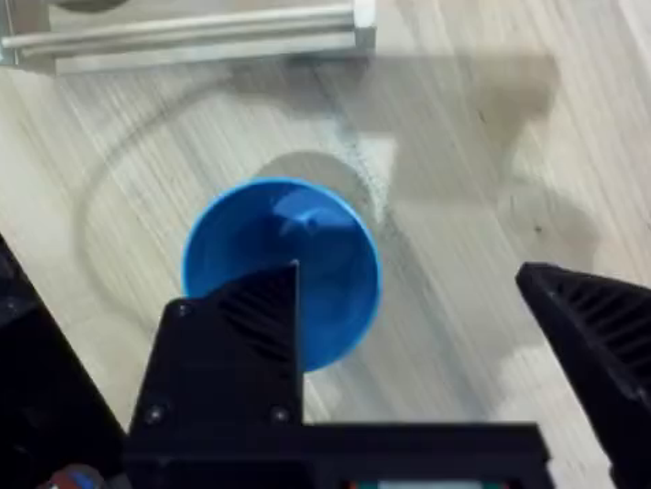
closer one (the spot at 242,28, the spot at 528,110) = The spot at 242,28.
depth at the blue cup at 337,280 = 26.3 cm.
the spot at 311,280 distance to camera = 27.9 cm.
